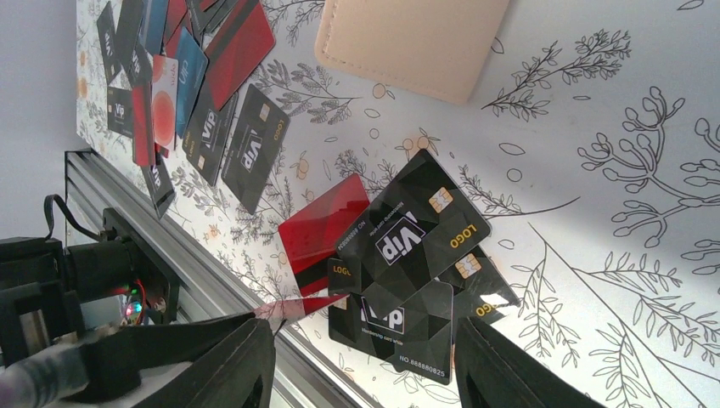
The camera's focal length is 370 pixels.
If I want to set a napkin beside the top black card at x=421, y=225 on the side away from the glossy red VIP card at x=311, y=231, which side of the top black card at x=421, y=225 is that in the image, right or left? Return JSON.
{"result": "right"}
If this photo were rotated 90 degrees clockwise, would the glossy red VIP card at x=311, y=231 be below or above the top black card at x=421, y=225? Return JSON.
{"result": "above"}
